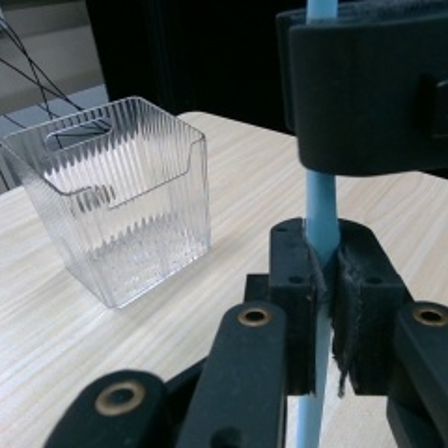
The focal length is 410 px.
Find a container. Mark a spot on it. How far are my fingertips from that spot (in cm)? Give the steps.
Where the fingertips would meet: at (320, 251), depth ~ 11.4 cm
Container: at (109, 163), depth ~ 33.5 cm
Ahead = object depth - fingertip depth = 33.5 - 11.4 = 22.1 cm
Right of the fingertips ~ -15.6 cm
Down from the fingertips ~ -5.8 cm
Distance = sqrt(ahead**2 + right**2 + down**2) = sqrt(22.1**2 + (-15.6)**2 + (-5.8)**2) = 27.7 cm
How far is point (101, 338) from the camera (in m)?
0.279
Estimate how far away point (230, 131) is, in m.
0.548
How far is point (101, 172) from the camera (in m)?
0.334
